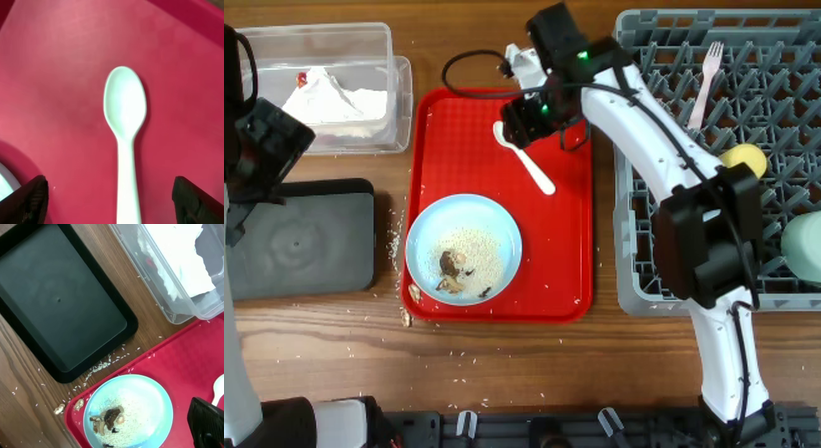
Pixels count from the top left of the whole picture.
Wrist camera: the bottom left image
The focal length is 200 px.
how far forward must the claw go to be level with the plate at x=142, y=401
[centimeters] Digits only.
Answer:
25.0
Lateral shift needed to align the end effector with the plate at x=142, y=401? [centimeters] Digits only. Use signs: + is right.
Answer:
+10.6
